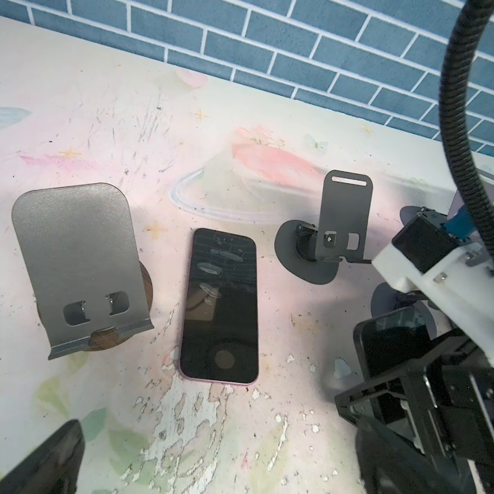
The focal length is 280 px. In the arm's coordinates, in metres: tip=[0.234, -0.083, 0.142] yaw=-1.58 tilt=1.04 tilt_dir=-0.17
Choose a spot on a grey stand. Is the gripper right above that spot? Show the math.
Grey stand: pixel (73, 223)
Spot straight below the gripper: (166, 444)
Gap right in the image ≈ -0.080 m
Gap up in the image ≈ 0.113 m
Image right, in the arm's axes = (cos(yaw), sin(yaw)) = (cos(-1.58), sin(-1.58)) = (-0.009, -1.000)
Image up, in the arm's axes = (-sin(yaw), cos(yaw)) = (1.000, -0.009)
Move = gap right * image right + gap up * image up = -0.080 * (-0.009, -1.000) + 0.113 * (1.000, -0.009) = (0.114, 0.079) m
Goal = tip + move = (0.234, -0.083) + (0.114, 0.079) = (0.348, -0.004) m
Length of the move = sqrt(0.114^2 + 0.079^2) = 0.139 m
Lined up (within 0.02 m)? 0.139 >= 0.02, so no
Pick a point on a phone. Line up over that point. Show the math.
Phone: pixel (218, 354)
Spot straight below the gripper: (166, 444)
Gap right in the image ≈ 0.039 m
Gap up in the image ≈ 0.064 m
Image right, in the arm's axes = (cos(yaw), sin(yaw)) = (cos(-1.58), sin(-1.58)) = (-0.009, -1.000)
Image up, in the arm's axes = (-sin(yaw), cos(yaw)) = (1.000, -0.009)
Move = gap right * image right + gap up * image up = 0.039 * (-0.009, -1.000) + 0.064 * (1.000, -0.009) = (0.064, -0.040) m
Goal = tip + move = (0.234, -0.083) + (0.064, -0.040) = (0.298, -0.123) m
Length of the move = sqrt(0.064^2 + (-0.040)^2) = 0.075 m
Lined up already (within 0.02 m)? 0.075 >= 0.02, so no
